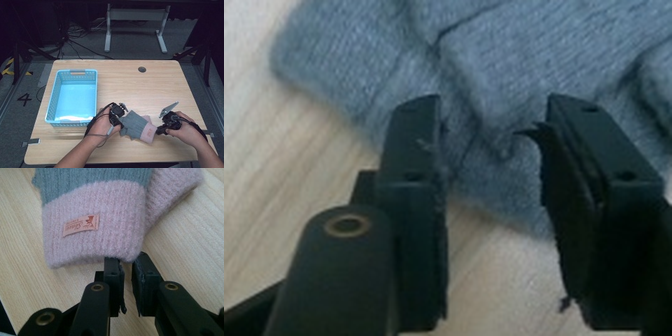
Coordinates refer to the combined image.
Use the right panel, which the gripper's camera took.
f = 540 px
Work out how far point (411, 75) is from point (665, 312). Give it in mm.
~59 mm

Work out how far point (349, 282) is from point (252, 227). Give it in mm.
~56 mm

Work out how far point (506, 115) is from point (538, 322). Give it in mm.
~51 mm

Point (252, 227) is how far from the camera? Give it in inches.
~4.4 in

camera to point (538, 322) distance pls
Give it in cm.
~12.3 cm

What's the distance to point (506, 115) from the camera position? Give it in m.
~0.102 m

